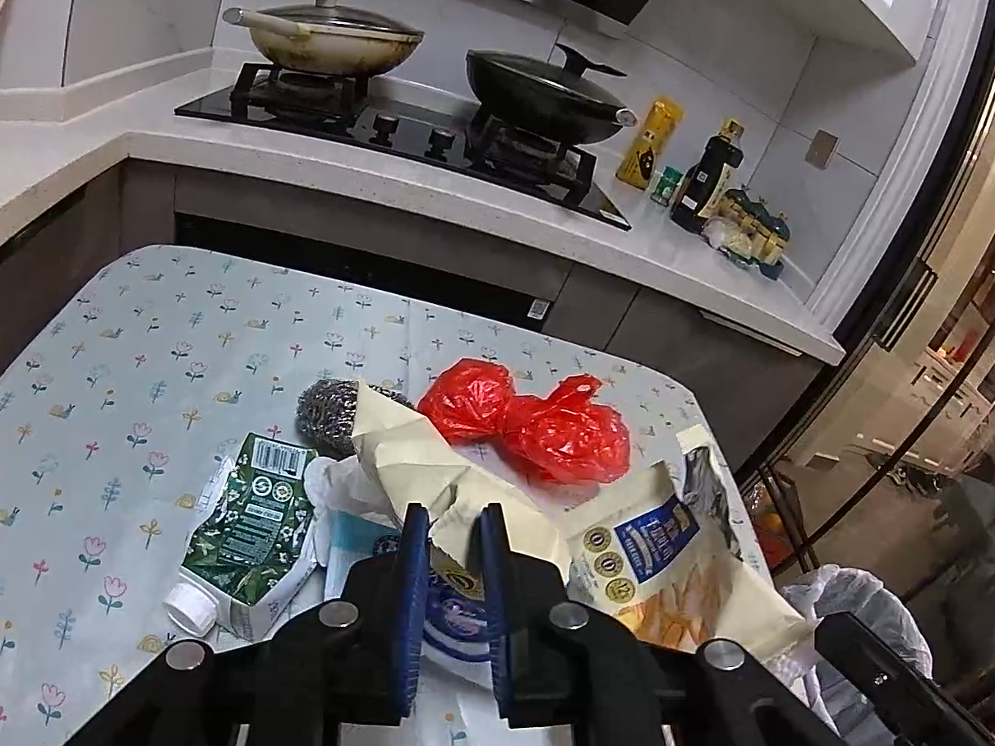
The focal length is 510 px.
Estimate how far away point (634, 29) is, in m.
0.915
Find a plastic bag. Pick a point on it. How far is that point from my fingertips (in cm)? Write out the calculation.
Where the fingertips would meet: pixel (453, 517), depth: about 13.1 cm
Plastic bag: pixel (467, 398), depth: about 37.4 cm
Forward = object depth - fingertip depth = 37.4 - 13.1 = 24.3 cm
Right of the fingertips: about 1.1 cm
Down from the fingertips: about -2.5 cm
Total distance = sqrt(forward^2 + right^2 + down^2) = sqrt(24.3^2 + 1.1^2 + (-2.5)^2) = 24.5 cm
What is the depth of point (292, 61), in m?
0.672
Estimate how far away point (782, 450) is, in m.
1.019
